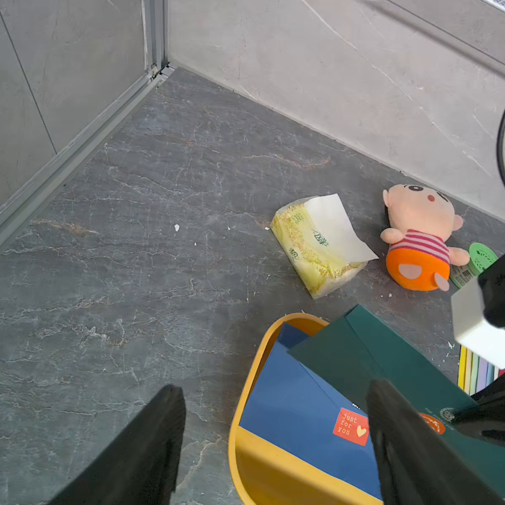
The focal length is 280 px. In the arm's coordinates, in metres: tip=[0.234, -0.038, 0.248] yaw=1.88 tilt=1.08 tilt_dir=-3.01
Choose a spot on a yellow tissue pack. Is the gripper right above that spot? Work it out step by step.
Yellow tissue pack: at (312, 227)
Going straight down, the gripper lands at: (204, 429)
Error right in the image ≈ 0.114 m
Error up in the image ≈ 0.226 m
Image right, in the arm's axes = (cos(yaw), sin(yaw)) = (cos(1.88), sin(1.88)) = (-0.304, 0.953)
Image up, in the arm's axes = (-sin(yaw), cos(yaw)) = (-0.953, -0.304)
Move = error right · image right + error up · image up = 0.114 · (-0.304, 0.953) + 0.226 · (-0.953, -0.304) = (-0.250, 0.040) m
New position = tip + move = (0.234, -0.038) + (-0.250, 0.040) = (-0.016, 0.002) m
Length of the move = √((-0.250)² + 0.040²) = 0.253 m
Lined up (within 0.02 m)? 0.253 ≥ 0.02, so no
